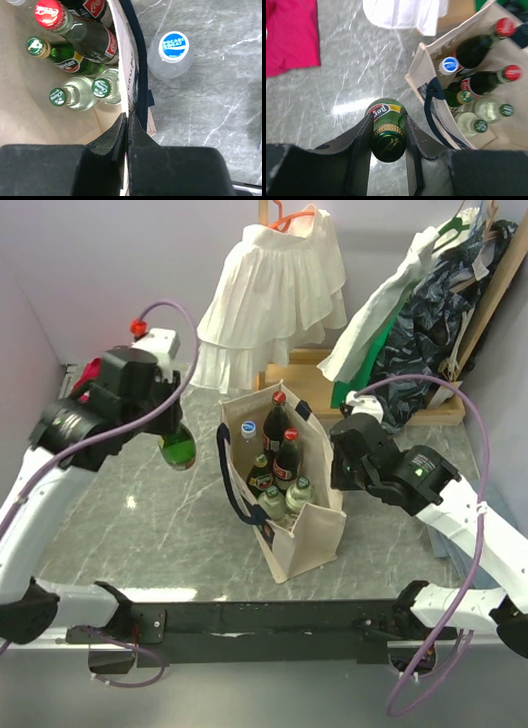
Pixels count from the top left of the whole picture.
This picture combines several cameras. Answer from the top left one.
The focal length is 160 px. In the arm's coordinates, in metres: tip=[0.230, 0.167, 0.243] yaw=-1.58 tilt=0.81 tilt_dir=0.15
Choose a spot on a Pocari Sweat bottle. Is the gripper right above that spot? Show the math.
Pocari Sweat bottle: pixel (171, 53)
Spot straight below the gripper: (148, 97)
Gap right in the picture ≈ 0.040 m
Gap up in the picture ≈ 0.062 m
Picture right, in the arm's axes = (cos(yaw), sin(yaw)) = (cos(-1.58), sin(-1.58)) = (-0.009, -1.000)
Picture up, in the arm's axes = (-sin(yaw), cos(yaw)) = (1.000, -0.009)
Move = gap right × picture right + gap up × picture up = 0.040 × (-0.009, -1.000) + 0.062 × (1.000, -0.009) = (0.062, -0.041) m
New position = tip + move = (0.230, 0.167) + (0.062, -0.041) = (0.292, 0.126) m
Distance to move = √(0.062² + (-0.041)²) = 0.074 m
Lined up (within 0.02 m)? 0.074 ≥ 0.02, so no
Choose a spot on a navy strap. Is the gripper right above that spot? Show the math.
Navy strap: pixel (141, 77)
Spot straight below the gripper: (148, 97)
Gap right in the picture ≈ 0.001 m
Gap up in the picture ≈ 0.041 m
Picture right, in the arm's axes = (cos(yaw), sin(yaw)) = (cos(-1.58), sin(-1.58)) = (-0.009, -1.000)
Picture up, in the arm's axes = (-sin(yaw), cos(yaw)) = (1.000, -0.009)
Move = gap right × picture right + gap up × picture up = 0.001 × (-0.009, -1.000) + 0.041 × (1.000, -0.009) = (0.041, -0.001) m
New position = tip + move = (0.230, 0.167) + (0.041, -0.001) = (0.271, 0.166) m
Distance to move = √(0.041² + (-0.001)²) = 0.041 m
Lined up (within 0.02 m)? 0.041 ≥ 0.02, so no
